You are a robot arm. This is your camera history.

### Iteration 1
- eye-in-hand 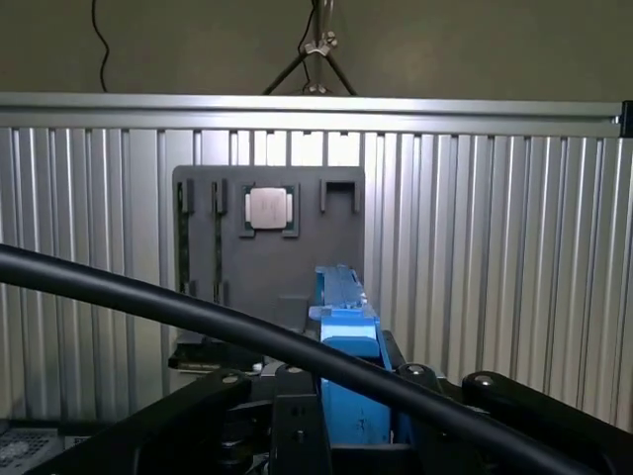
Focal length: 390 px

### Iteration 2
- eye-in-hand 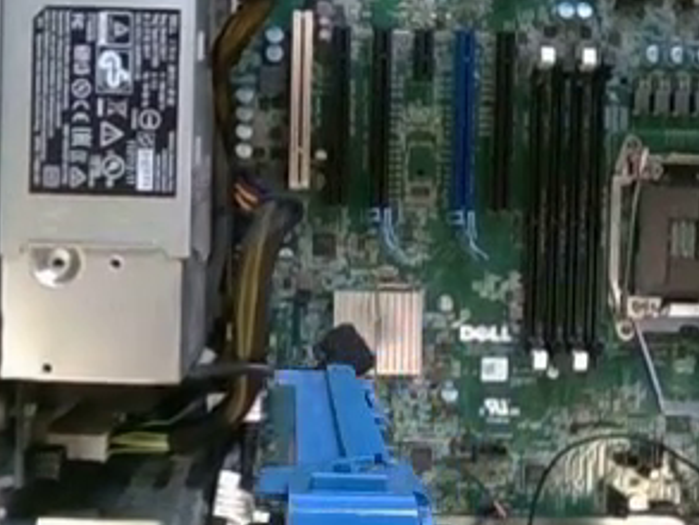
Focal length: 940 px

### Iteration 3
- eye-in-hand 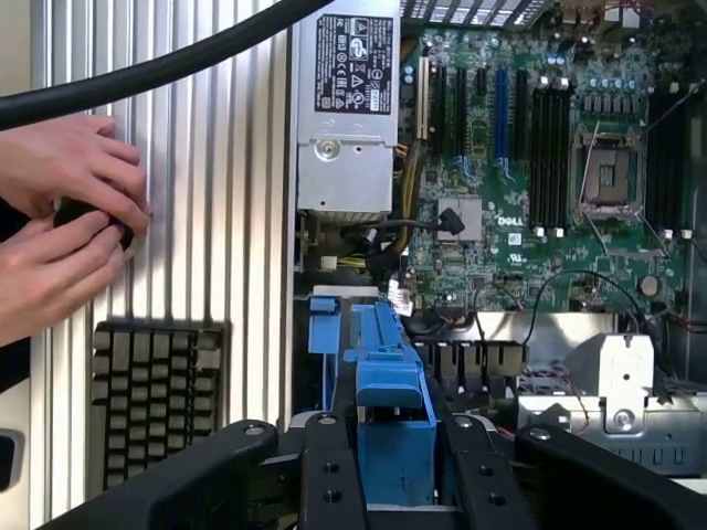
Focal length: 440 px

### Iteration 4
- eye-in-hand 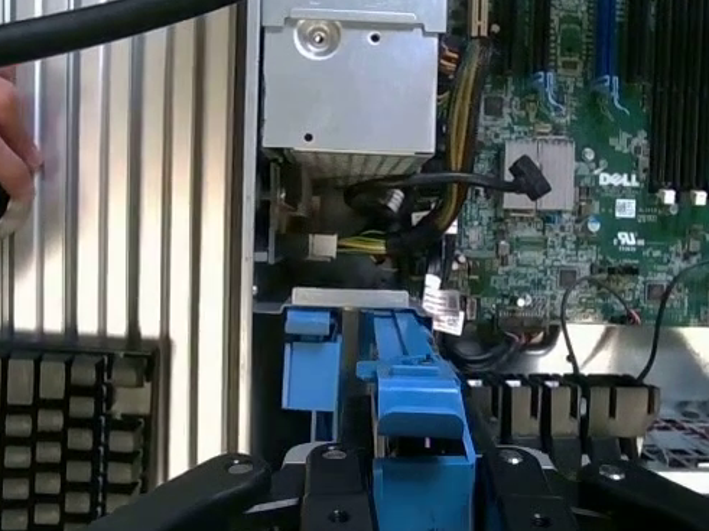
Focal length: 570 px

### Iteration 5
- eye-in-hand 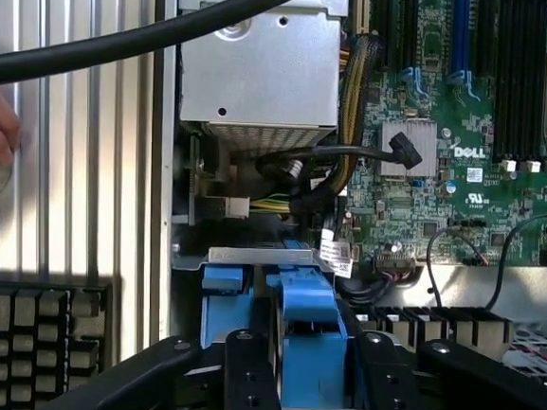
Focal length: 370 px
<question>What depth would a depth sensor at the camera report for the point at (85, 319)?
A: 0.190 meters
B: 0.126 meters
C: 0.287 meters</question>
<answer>C</answer>
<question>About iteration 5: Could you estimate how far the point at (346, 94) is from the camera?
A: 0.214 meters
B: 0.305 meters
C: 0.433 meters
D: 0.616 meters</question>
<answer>A</answer>
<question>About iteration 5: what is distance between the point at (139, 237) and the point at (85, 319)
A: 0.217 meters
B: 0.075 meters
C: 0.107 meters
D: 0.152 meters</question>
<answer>B</answer>
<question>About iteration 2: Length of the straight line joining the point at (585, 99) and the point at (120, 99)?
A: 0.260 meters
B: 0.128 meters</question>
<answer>A</answer>
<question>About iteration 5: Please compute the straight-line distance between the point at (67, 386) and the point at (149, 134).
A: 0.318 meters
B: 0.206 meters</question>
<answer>B</answer>
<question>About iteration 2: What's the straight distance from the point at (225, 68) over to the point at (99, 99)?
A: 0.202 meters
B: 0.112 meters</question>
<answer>B</answer>
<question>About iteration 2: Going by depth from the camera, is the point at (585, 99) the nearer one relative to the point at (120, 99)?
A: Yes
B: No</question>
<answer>B</answer>
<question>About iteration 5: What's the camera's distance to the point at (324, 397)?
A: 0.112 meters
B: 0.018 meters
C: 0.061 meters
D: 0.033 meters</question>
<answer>A</answer>
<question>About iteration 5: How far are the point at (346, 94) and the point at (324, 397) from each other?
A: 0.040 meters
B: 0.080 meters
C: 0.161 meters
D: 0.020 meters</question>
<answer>C</answer>
